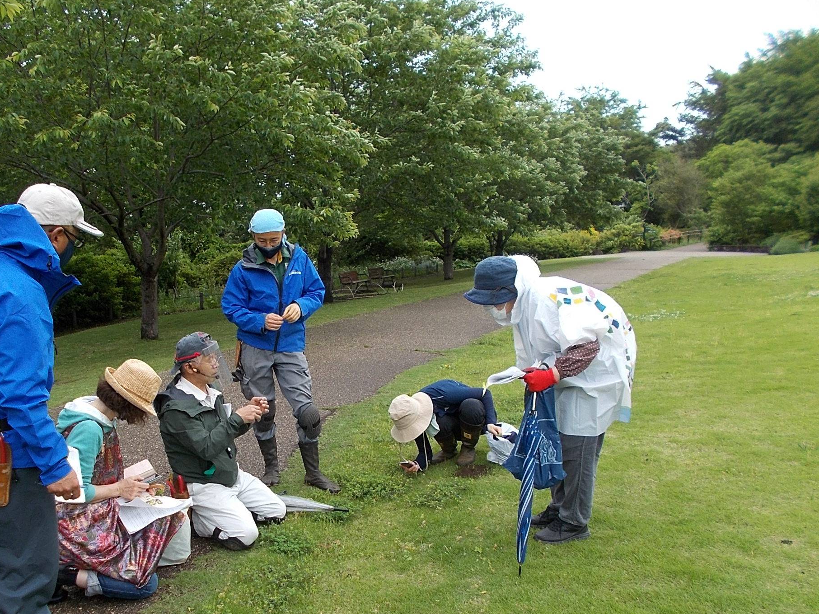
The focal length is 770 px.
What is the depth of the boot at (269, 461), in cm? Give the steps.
Opposite edges: (266, 439), (271, 486)
True size ≈ 29.6 cm
Apparent size = √((271 - 266)² + (486 - 439)²) = 47 px
Depth = focal length · true size / apparent size = 770 · 29.6 / 47 = 484.9 cm
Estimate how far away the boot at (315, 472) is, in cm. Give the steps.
Opposite edges: (305, 443), (331, 493)
True size ≈ 34.9 cm
Apparent size = √((331 - 305)² + (493 - 443)²) = 56 px
Depth = focal length · true size / apparent size = 770 · 34.9 / 56 = 479.9 cm
